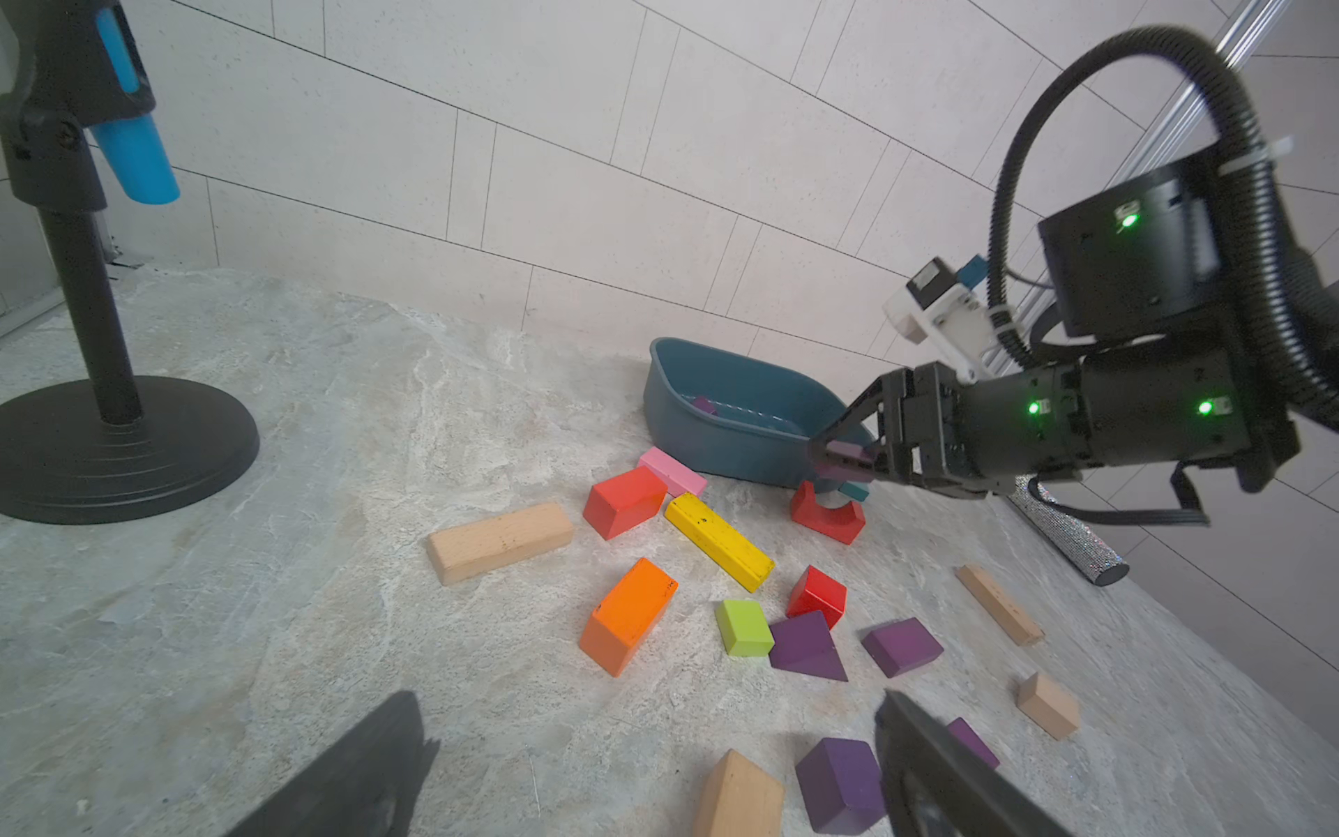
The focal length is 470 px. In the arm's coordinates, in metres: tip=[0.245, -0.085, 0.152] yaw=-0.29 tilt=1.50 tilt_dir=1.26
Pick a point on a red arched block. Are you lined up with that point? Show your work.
Red arched block: pixel (826, 512)
Spot straight below the gripper: below the picture
Error right in the picture ≈ 0.232 m
Error up in the picture ≈ 0.312 m
Picture right, in the arm's axes = (cos(yaw), sin(yaw)) = (cos(-0.29), sin(-0.29)) = (0.958, -0.286)
Picture up, in the arm's axes = (-sin(yaw), cos(yaw)) = (0.286, 0.958)
Move = error right × picture right + error up × picture up = 0.232 × (0.958, -0.286) + 0.312 × (0.286, 0.958) = (0.311, 0.233) m
New position = tip + move = (0.245, -0.085) + (0.311, 0.233) = (0.556, 0.148) m
Length of the move = √(0.311² + 0.233²) = 0.389 m
Lined up (within 0.02 m)? 0.389 ≥ 0.02, so no
